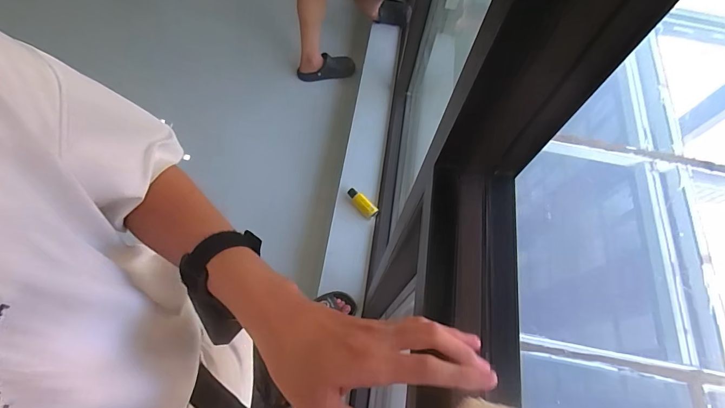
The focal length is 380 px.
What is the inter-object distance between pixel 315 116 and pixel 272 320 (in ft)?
7.096

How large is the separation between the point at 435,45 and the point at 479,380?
1623mm

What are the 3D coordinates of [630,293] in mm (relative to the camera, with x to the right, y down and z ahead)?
(1509, 501, 2119)

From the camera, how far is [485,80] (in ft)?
1.007

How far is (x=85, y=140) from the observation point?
284mm

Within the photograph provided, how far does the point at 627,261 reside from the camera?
2.198m

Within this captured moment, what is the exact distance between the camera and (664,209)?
6.378ft

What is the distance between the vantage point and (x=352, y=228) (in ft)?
4.716

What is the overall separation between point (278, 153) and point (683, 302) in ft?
7.710

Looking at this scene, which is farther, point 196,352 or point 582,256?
point 582,256

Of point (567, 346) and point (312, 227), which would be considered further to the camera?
point (312, 227)

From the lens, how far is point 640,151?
2015mm

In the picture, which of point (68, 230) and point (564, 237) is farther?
point (564, 237)

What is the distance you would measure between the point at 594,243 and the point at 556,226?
0.791ft

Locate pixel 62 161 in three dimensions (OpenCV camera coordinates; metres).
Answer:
(-0.205, -0.029, 0.257)

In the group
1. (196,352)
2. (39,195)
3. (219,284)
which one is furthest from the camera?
(196,352)

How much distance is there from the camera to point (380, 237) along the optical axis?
1.859 meters

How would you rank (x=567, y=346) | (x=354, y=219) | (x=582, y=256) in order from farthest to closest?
(x=582, y=256)
(x=567, y=346)
(x=354, y=219)

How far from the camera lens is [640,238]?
2.141 metres

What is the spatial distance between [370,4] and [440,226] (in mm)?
1347

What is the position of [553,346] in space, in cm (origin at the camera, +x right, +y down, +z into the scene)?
(80.3, 59.6, 158.1)

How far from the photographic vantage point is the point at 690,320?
1.703 meters
